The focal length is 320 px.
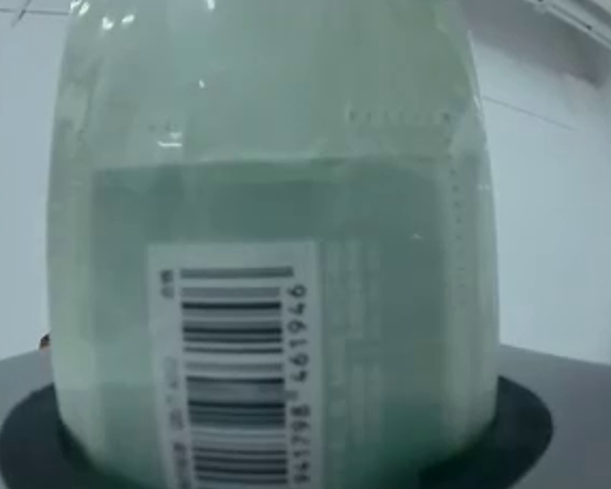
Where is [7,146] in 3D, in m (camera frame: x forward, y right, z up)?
(1.027, -1.285, 0.352)

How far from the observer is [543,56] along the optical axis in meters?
1.752

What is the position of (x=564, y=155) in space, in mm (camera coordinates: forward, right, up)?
(1651, 1587, 454)

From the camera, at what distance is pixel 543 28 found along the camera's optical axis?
5.949 ft

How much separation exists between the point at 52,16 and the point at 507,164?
8.255ft

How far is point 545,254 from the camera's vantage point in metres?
1.523

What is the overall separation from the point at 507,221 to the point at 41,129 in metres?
2.189

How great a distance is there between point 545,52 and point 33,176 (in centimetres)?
313.7

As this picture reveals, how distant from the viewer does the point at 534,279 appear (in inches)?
58.60

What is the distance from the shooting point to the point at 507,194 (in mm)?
1501

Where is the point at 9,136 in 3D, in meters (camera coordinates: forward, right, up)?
(1.030, -1.291, 0.404)

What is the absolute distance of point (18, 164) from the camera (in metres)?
1.037

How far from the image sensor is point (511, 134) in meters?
1.561

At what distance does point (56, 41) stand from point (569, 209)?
2882mm

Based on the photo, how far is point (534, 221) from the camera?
1.526m

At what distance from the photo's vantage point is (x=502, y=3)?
174.1 centimetres
